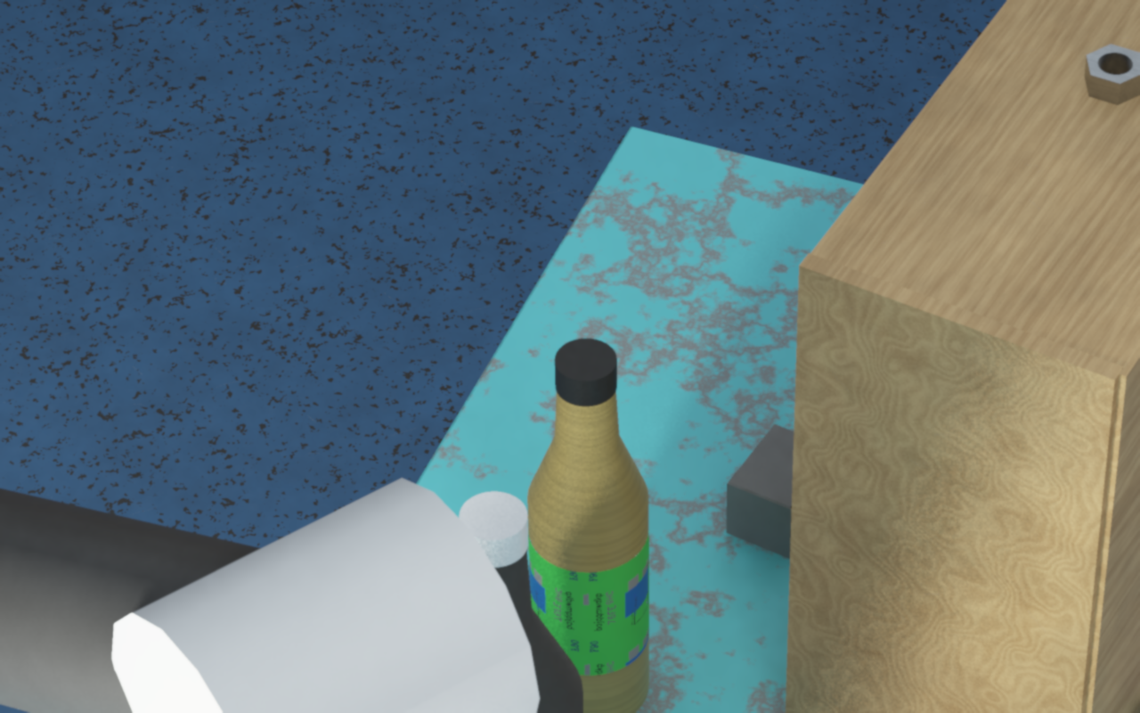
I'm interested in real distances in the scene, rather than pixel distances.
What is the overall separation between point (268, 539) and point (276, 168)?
439 millimetres

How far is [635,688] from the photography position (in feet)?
7.136

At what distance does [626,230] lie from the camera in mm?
2458

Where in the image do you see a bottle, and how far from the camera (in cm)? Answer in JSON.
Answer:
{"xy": [592, 535], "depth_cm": 208.5}

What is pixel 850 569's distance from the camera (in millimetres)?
2057

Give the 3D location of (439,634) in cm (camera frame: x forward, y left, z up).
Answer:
(150.8, 4.6, -9.8)

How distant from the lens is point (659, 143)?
98.93 inches

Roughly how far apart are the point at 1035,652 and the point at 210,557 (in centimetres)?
59.0

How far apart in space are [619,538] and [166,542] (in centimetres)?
54.3

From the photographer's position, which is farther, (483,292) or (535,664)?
(483,292)

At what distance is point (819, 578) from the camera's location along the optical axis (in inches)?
81.59

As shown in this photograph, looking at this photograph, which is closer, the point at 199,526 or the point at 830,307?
the point at 830,307

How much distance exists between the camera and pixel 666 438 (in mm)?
2333

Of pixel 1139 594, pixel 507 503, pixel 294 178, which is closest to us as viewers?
pixel 507 503

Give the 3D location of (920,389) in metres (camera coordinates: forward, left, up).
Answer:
(1.952, -0.160, -0.015)

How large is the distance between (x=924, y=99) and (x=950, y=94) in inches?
64.91

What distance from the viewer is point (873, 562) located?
2.045 metres

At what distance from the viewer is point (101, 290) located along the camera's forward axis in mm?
3509
